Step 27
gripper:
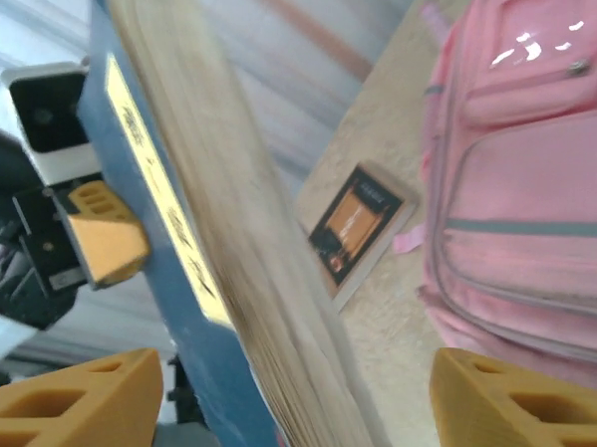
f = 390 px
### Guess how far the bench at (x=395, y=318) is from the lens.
about 446 millimeters

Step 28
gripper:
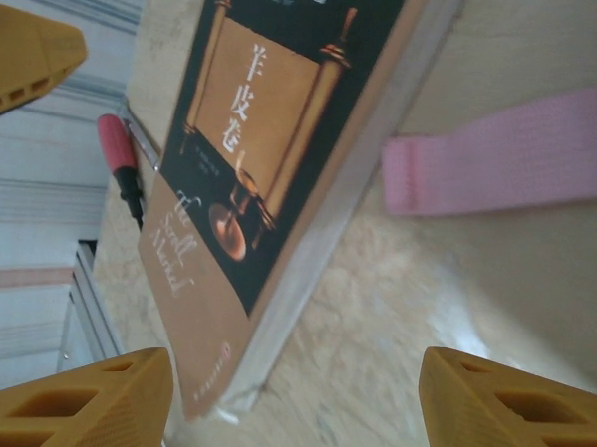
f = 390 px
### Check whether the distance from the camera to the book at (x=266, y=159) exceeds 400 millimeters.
no

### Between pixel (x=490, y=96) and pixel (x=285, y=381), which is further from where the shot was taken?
pixel (x=285, y=381)

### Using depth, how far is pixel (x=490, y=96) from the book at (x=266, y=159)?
about 88 millimeters

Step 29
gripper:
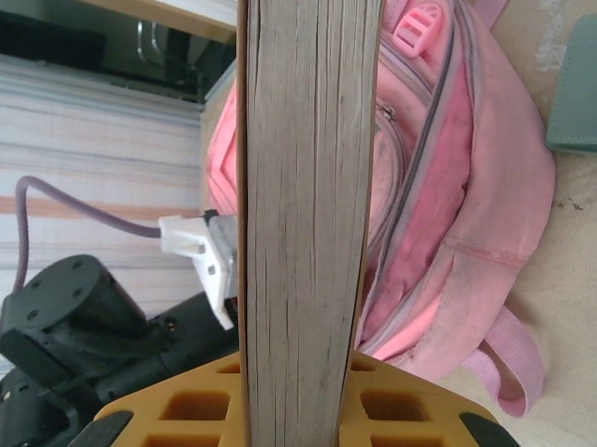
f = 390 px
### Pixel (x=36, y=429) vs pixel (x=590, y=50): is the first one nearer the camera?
no

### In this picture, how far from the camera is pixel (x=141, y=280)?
about 837 millimeters

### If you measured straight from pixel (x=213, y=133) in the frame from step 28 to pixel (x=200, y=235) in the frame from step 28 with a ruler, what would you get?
about 54 millimeters

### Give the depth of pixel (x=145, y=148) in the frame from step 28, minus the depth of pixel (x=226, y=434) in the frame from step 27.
110 millimeters

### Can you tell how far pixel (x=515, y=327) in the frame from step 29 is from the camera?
about 259 millimeters

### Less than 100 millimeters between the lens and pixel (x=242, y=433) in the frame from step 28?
no

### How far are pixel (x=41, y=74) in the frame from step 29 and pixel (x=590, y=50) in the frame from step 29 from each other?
about 891 millimeters

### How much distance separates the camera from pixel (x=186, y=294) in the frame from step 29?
about 886 millimeters

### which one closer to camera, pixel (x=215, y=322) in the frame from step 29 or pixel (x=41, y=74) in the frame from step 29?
pixel (x=215, y=322) in the frame from step 29

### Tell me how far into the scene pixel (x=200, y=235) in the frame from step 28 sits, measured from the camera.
about 210 millimeters

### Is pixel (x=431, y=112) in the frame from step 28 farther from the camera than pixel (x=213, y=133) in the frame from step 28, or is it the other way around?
pixel (x=213, y=133) in the frame from step 28

